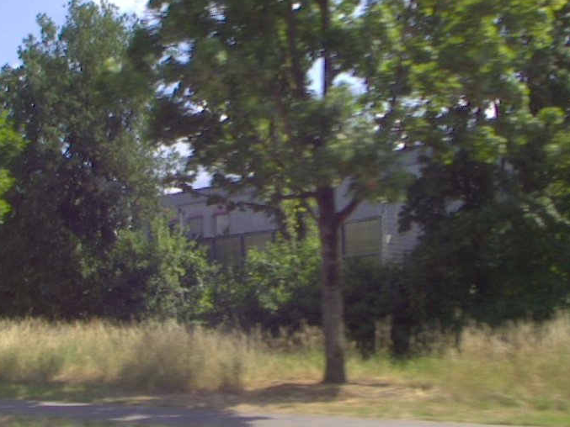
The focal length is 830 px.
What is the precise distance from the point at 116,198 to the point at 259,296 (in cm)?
1409

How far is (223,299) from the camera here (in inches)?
1213

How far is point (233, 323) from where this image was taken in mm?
29515

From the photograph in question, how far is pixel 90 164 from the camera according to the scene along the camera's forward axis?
151 ft

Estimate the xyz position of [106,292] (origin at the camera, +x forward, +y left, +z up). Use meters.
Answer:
(36.63, 8.09, -3.42)

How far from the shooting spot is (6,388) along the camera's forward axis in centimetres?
1618

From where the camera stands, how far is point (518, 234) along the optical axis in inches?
1015

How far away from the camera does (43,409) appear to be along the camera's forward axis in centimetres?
1352

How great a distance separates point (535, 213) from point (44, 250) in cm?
2404

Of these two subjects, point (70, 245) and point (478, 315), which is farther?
point (70, 245)

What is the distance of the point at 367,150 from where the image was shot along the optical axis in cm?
1266

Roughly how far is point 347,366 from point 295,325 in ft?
28.8

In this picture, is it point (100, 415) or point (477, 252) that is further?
point (477, 252)

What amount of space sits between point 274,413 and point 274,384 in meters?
3.32

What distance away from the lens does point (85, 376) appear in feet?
55.8

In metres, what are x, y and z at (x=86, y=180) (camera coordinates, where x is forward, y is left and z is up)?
(42.95, 10.46, 1.71)

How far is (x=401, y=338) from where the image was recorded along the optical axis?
25.5 m

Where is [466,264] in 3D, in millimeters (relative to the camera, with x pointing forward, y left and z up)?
(26285, -5509, -1546)

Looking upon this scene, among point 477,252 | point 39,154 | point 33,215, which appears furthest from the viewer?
point 39,154

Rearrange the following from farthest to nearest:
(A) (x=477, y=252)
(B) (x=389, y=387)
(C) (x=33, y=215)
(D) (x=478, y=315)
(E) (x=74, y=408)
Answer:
(C) (x=33, y=215)
(A) (x=477, y=252)
(D) (x=478, y=315)
(B) (x=389, y=387)
(E) (x=74, y=408)

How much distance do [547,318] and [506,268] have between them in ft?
7.67

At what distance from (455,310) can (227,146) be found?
11.1 meters

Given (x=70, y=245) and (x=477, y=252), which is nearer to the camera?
(x=477, y=252)
